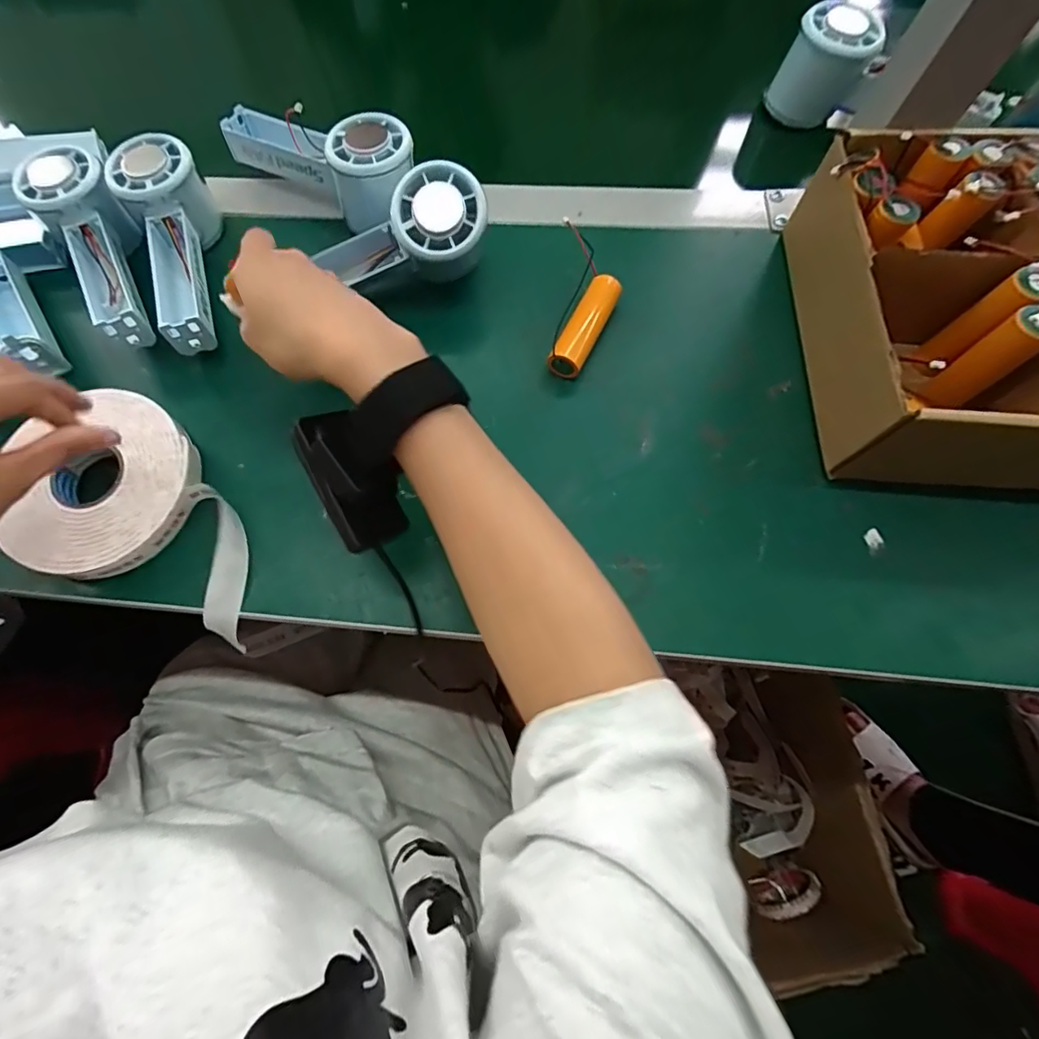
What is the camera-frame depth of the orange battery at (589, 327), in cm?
35.3
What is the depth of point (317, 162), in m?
0.369
